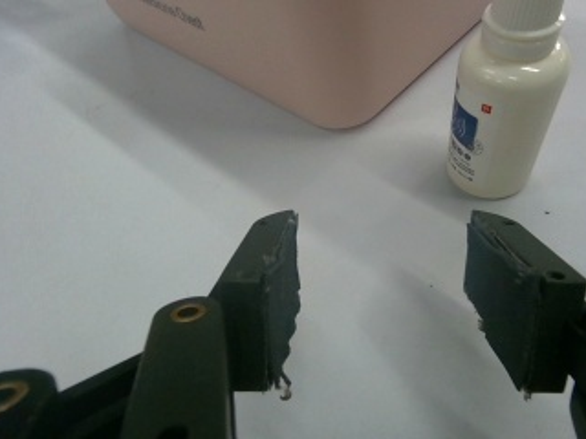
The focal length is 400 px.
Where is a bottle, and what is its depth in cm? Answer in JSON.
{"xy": [506, 103], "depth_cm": 11.3}
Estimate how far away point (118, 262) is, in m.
0.154
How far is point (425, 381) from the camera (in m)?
0.116
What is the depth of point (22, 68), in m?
0.245
